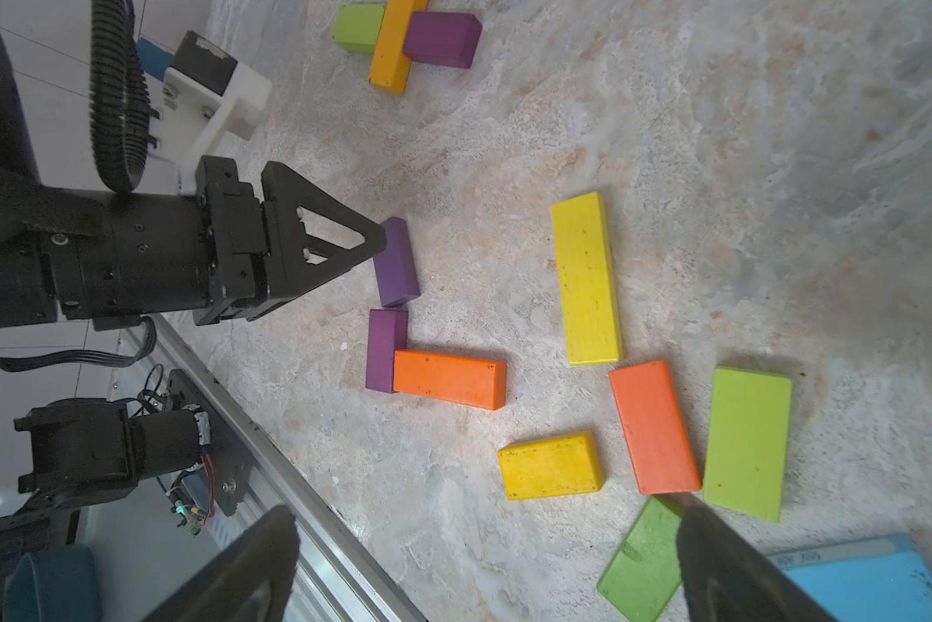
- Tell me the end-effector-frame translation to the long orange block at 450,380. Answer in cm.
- Left 2.7 centimeters / down 8.0 centimeters / forward 15.7 centimeters
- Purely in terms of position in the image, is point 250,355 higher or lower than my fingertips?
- Higher
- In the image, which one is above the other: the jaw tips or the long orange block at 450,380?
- The long orange block at 450,380
